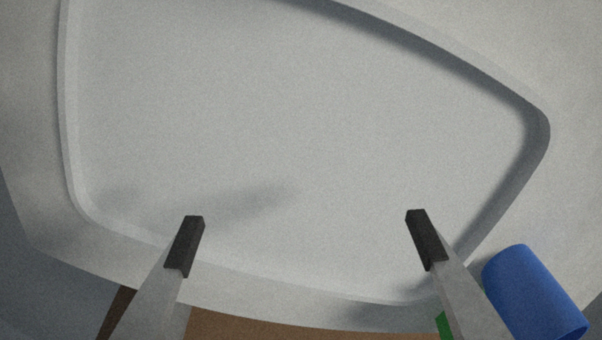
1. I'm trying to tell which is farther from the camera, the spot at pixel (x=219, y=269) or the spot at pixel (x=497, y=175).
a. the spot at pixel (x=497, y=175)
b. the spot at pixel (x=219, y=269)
b
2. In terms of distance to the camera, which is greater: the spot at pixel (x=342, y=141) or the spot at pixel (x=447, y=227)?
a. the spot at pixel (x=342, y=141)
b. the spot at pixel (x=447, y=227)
b
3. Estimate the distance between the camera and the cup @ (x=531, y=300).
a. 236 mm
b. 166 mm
b
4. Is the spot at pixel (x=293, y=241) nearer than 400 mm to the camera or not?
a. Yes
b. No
a
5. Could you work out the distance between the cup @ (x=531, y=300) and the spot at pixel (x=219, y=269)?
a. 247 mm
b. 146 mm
a
